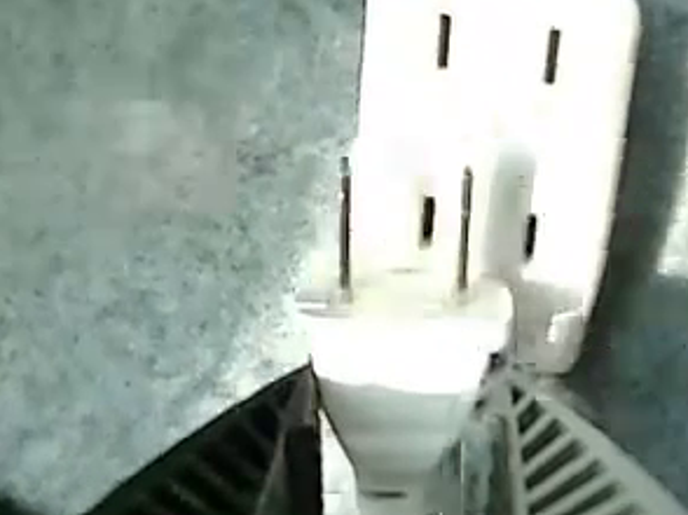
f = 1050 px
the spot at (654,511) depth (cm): 10
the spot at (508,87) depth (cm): 12
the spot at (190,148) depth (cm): 14
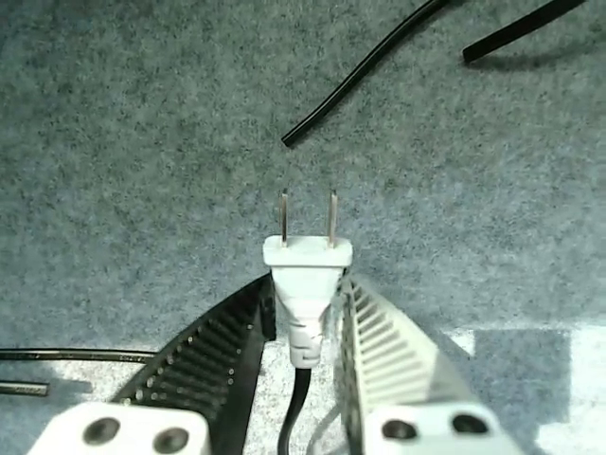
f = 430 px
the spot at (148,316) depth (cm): 19
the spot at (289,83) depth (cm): 17
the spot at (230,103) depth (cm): 17
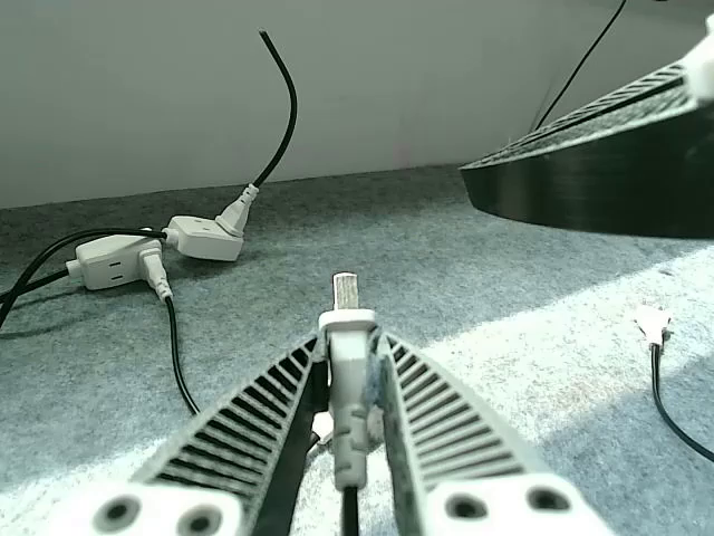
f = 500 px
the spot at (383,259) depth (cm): 42
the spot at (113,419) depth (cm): 25
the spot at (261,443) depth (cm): 9
